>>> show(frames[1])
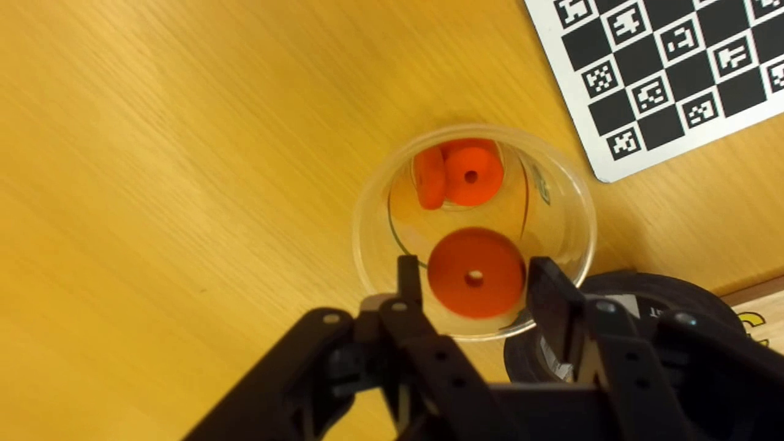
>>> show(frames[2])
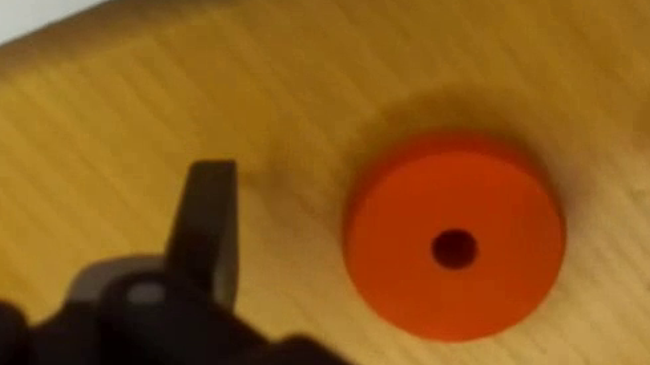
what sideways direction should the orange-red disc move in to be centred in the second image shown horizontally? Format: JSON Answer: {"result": "left"}
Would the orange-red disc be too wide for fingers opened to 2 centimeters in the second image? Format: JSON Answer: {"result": true}
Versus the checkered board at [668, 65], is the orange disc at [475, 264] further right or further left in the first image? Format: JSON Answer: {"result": "left"}
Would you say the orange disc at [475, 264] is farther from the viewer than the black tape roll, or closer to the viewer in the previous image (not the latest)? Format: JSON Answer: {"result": "closer"}
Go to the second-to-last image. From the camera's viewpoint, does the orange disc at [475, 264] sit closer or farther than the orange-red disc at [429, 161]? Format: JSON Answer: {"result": "closer"}
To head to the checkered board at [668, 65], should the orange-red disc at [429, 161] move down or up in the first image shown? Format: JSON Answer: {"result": "up"}
